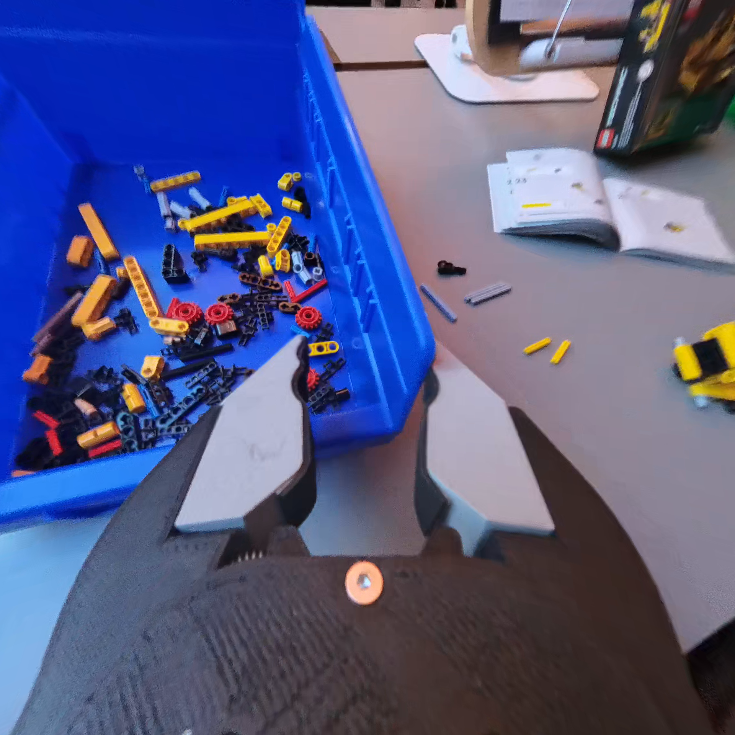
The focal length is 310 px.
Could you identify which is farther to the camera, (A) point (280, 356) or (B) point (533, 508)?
(A) point (280, 356)

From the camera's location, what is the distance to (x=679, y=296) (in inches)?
10.63

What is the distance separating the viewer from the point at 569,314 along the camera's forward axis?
248 millimetres

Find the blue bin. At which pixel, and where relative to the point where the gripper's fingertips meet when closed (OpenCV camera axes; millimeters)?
[370, 255], offset (2, -35, -15)

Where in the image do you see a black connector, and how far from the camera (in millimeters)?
(450, 268), 248 millimeters

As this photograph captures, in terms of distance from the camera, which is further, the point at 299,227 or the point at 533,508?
the point at 299,227

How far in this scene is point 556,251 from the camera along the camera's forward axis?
0.28 m

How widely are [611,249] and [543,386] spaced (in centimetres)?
17.6

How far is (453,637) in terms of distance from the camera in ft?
0.14

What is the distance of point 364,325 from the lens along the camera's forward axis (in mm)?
154

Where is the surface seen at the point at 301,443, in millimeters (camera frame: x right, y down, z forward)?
(-17, 19, 79)

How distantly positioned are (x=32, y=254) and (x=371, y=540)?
0.900 ft

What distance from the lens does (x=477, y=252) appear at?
268 millimetres

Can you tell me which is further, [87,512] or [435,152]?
[435,152]

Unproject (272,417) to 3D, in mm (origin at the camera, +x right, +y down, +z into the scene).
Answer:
(-27, 14, 87)

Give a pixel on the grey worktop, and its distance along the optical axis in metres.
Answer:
(582,429), 0.206 metres

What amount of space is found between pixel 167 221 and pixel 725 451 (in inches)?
16.83

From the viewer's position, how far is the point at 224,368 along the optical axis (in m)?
0.19

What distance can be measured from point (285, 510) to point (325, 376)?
13.1 centimetres

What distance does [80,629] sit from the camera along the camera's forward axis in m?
0.05

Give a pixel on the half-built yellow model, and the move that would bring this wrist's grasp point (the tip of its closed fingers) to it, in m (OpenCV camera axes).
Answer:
[706,366], offset (0.231, 0.014, 0.058)
